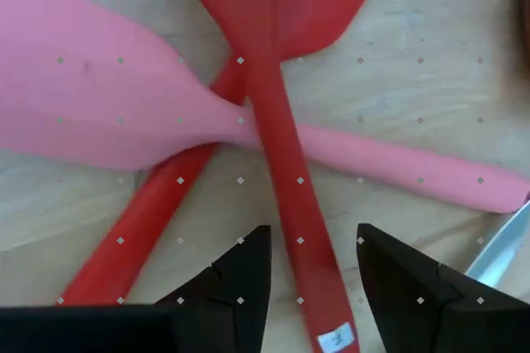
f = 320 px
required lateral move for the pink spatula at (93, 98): Left.
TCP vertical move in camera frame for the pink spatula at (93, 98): Up.
